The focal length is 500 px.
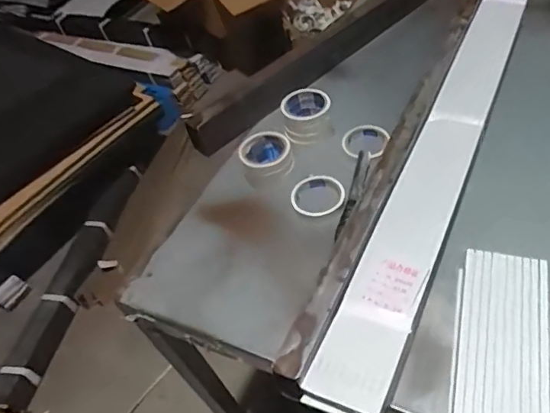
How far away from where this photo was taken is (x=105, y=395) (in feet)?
5.154

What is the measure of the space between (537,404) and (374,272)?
253mm

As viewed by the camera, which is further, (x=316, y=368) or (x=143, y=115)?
(x=143, y=115)

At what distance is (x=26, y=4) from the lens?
7.936ft

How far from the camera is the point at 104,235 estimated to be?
6.263 ft

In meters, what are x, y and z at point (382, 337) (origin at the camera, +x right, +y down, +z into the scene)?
(0.137, 0.164, 0.616)

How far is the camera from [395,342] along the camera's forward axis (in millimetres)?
607

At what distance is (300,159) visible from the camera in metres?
0.898

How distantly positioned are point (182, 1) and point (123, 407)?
60.97 inches

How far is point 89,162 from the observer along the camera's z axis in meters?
1.886

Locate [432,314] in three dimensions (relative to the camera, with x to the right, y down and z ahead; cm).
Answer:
(22.5, 15.4, 68.1)

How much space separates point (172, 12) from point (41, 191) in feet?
3.016

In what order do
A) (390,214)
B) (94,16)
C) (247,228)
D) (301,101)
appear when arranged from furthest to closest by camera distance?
(94,16)
(301,101)
(247,228)
(390,214)

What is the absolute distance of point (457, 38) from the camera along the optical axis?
3.202ft

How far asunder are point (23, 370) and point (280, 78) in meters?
1.172

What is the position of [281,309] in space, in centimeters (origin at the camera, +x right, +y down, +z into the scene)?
(1.3, 14.9, 73.0)

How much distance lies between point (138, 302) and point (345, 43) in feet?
2.238

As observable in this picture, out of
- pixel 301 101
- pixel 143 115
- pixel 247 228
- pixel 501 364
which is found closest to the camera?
pixel 501 364

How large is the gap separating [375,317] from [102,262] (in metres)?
1.322

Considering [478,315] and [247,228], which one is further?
[247,228]

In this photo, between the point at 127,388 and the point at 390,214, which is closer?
the point at 390,214

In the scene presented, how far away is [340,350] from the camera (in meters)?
0.625

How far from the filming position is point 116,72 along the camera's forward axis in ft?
7.025
